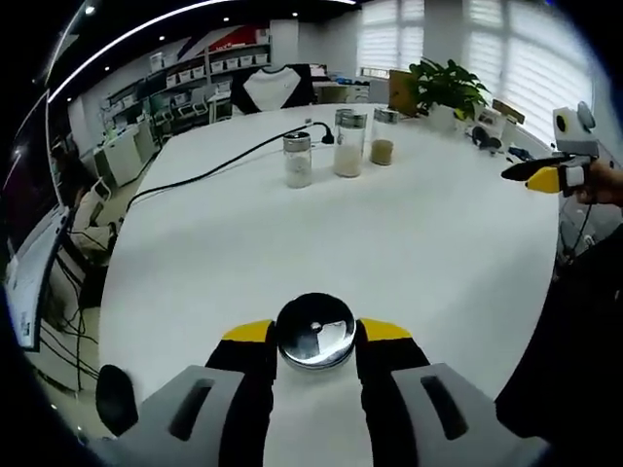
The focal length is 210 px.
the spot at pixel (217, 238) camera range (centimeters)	26.0
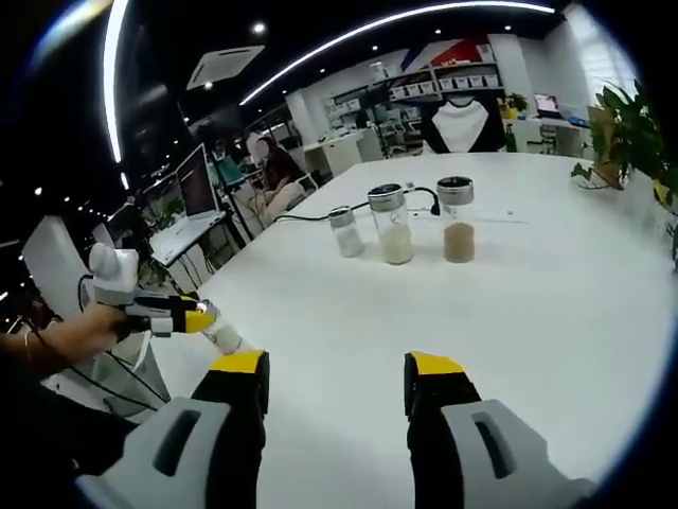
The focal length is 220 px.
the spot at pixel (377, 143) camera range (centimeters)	373.9
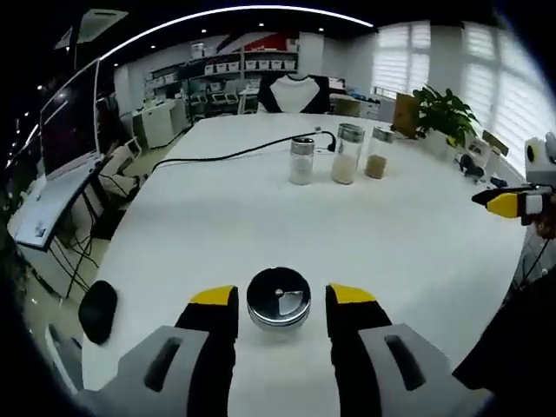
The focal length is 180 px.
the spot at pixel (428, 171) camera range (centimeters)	48.8
